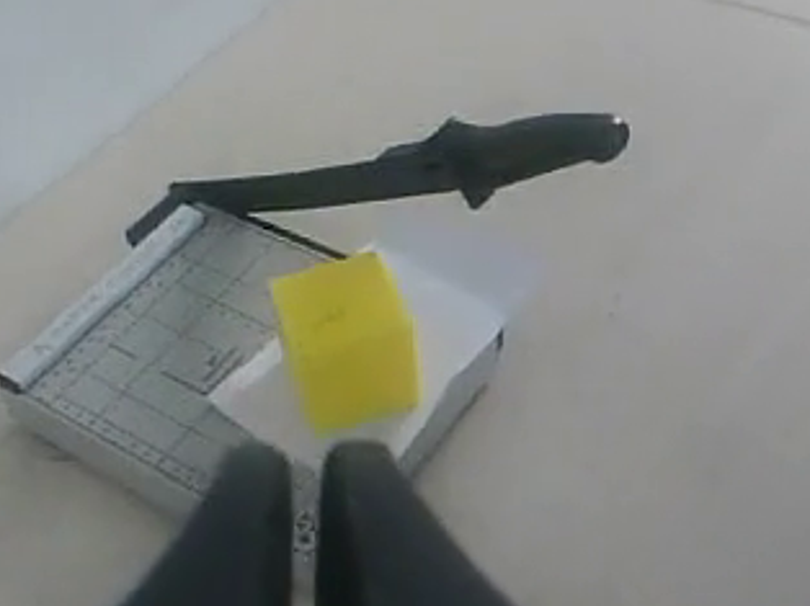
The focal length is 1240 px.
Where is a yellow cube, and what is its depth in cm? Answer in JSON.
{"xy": [346, 323], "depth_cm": 62.6}
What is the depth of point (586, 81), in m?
0.901
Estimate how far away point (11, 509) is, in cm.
68.8
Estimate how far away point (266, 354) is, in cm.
69.9
